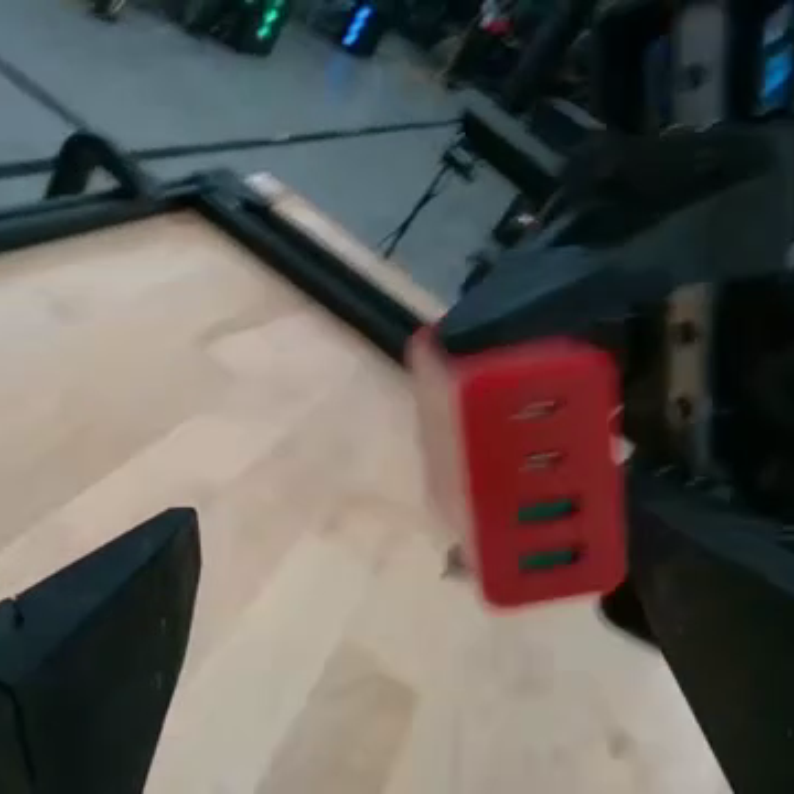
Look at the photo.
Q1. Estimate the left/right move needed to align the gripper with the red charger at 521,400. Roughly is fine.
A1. 0.02 metres right, approximately.

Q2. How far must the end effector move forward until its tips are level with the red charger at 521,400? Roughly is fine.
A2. 0.02 metres or so.

